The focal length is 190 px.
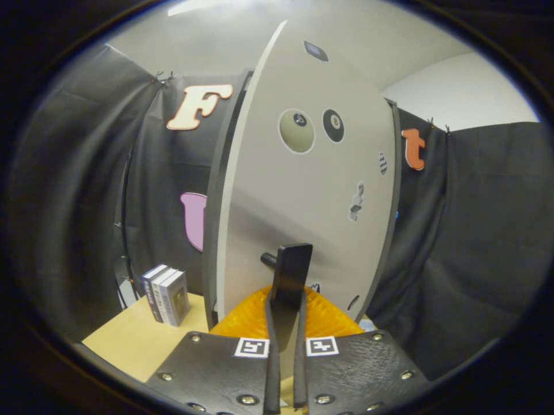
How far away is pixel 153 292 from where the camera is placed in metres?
0.518

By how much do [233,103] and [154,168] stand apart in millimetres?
577

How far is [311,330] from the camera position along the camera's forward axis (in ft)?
0.267

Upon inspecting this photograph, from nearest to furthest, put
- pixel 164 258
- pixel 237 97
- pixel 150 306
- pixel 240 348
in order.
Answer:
pixel 240 348
pixel 237 97
pixel 150 306
pixel 164 258

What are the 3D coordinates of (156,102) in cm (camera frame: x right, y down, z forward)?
(-60.9, -60.4, 65.3)

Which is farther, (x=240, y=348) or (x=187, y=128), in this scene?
(x=187, y=128)

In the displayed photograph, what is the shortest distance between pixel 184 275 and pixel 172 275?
63 millimetres

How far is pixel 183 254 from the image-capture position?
752 mm

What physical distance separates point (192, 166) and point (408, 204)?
1.105 m

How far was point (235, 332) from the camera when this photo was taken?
7.9 cm

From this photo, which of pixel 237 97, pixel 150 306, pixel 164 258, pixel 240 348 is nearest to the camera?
pixel 240 348

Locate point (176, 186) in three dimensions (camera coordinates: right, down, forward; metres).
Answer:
(-0.422, -0.104, 0.711)

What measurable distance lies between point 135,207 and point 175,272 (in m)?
0.380

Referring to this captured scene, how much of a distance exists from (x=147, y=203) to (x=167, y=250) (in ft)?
0.846

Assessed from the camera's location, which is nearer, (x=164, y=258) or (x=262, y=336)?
(x=262, y=336)

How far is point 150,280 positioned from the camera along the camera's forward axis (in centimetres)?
51.5

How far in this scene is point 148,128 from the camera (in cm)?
66.2

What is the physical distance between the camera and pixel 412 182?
2.823ft

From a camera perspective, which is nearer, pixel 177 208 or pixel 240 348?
pixel 240 348

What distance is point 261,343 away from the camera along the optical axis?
6.5 centimetres

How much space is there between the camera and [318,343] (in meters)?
0.063

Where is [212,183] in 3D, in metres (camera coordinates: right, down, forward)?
(-0.121, -0.052, 0.336)

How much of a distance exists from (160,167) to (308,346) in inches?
33.91
